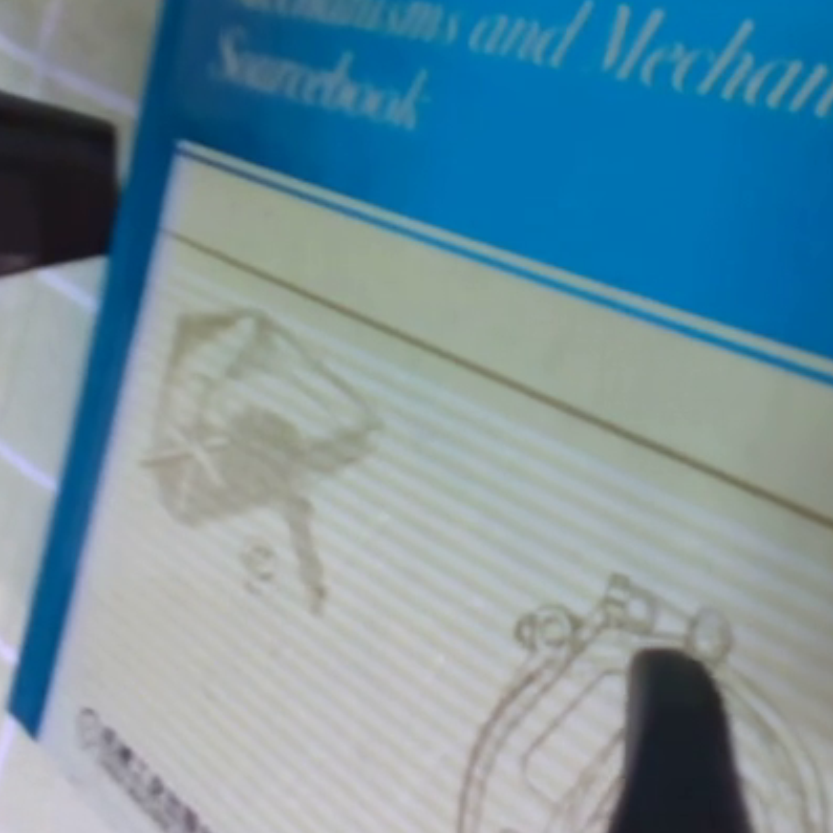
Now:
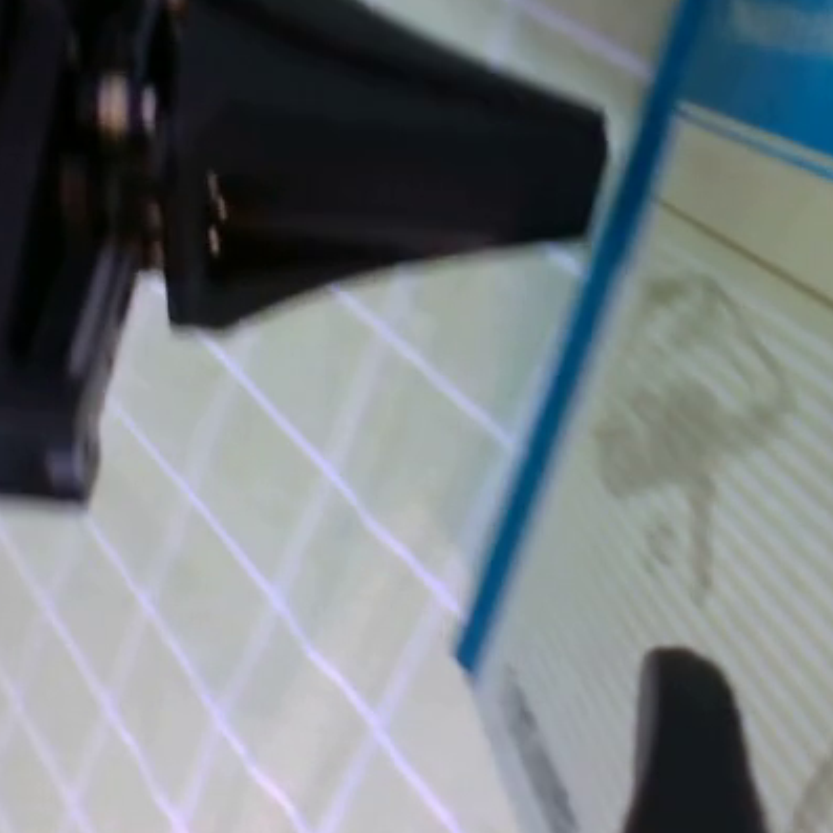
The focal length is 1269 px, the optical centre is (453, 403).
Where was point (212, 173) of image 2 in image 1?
out of view
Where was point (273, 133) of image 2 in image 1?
out of view
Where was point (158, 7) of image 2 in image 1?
out of view
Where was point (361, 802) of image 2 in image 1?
out of view
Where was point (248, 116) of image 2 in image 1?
out of view
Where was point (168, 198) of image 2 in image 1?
out of view
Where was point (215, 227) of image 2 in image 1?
out of view
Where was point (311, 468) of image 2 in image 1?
out of view
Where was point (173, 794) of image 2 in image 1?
out of view
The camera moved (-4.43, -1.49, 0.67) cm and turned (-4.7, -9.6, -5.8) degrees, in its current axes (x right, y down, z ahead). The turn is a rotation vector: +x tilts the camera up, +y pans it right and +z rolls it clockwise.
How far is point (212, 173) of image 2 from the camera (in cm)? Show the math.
In image 1: out of view, so can't triangulate
Depth: about 20.5 cm
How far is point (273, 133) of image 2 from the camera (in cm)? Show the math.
In image 1: out of view, so can't triangulate
Depth: about 20.3 cm
